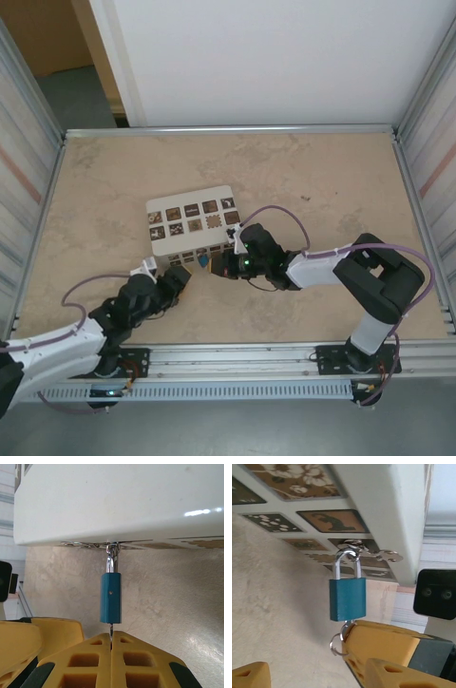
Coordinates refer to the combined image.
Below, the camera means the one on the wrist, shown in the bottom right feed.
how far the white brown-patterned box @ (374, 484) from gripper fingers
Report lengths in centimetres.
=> 7.2 centimetres.
